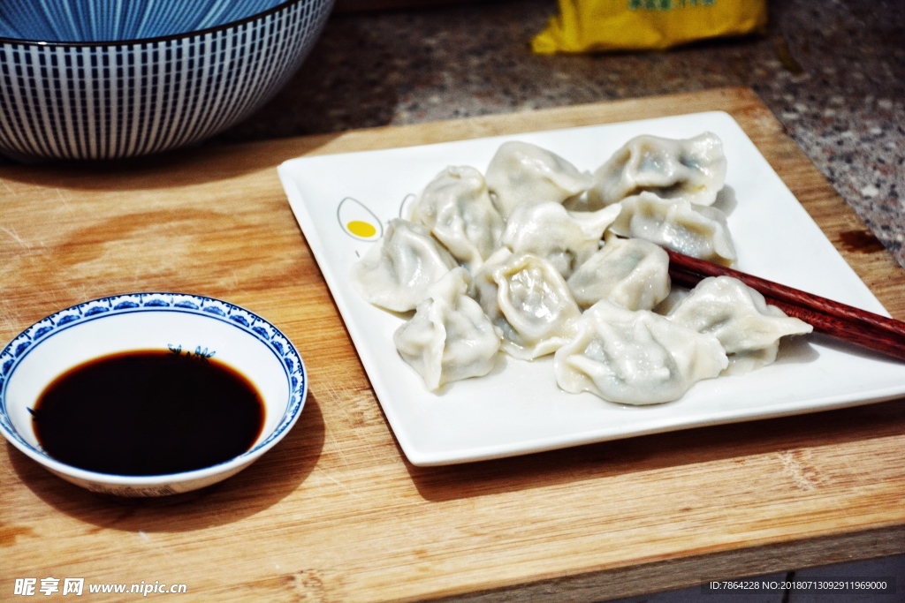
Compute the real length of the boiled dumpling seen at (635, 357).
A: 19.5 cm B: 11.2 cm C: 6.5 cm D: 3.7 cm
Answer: C
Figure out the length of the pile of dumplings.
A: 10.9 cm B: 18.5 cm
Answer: B
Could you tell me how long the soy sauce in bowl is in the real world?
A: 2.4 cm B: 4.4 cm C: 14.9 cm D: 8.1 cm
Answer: D
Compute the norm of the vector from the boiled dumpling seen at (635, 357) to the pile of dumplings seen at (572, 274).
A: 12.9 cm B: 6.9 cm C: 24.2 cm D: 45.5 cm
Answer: B
